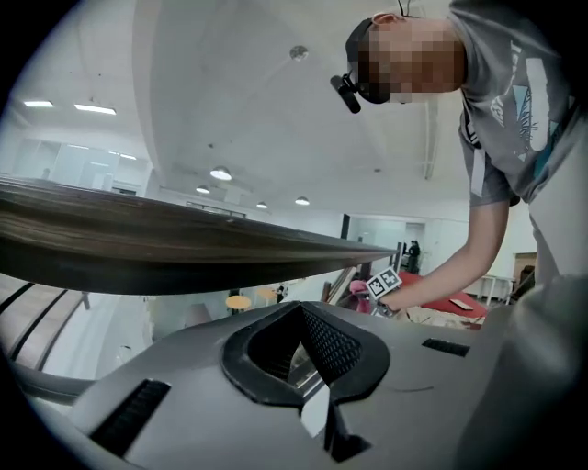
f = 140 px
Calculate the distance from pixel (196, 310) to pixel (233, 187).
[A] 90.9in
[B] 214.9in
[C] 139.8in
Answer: [B]
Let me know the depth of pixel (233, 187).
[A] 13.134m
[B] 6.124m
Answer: [B]
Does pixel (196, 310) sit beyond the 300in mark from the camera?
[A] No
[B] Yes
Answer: [A]
